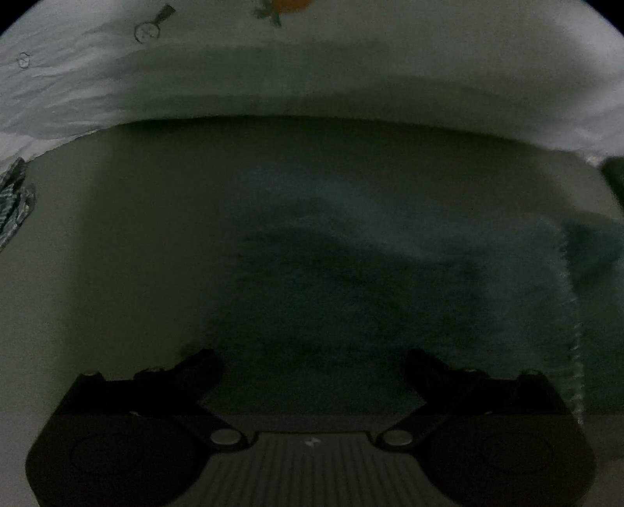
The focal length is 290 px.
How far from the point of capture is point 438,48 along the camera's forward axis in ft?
0.59

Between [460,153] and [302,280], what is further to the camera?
[460,153]

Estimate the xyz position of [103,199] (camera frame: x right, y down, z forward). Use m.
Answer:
(-0.209, -0.075, 0.228)

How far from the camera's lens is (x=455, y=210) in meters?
0.22

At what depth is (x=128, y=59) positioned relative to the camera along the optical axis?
6.91 inches

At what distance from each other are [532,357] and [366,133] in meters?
0.26

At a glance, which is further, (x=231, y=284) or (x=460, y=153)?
(x=460, y=153)

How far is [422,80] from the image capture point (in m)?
0.21

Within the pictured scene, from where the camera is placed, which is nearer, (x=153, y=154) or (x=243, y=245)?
(x=243, y=245)

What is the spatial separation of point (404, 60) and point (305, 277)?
0.702 feet

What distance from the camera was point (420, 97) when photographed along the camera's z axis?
229 mm

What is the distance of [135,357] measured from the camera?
166mm

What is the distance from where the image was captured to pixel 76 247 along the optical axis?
0.20 m

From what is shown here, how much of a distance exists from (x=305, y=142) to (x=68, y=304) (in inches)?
10.40

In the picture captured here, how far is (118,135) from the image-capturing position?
0.881 ft

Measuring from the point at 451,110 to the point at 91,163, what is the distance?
410 millimetres

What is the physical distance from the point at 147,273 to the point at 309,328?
0.426ft

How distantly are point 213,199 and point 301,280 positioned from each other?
0.11 m

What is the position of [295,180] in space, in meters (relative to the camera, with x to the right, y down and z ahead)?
(-0.013, -0.077, 0.230)

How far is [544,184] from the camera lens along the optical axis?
0.25 metres

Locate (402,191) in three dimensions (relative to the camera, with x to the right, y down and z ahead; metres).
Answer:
(0.077, -0.070, 0.230)
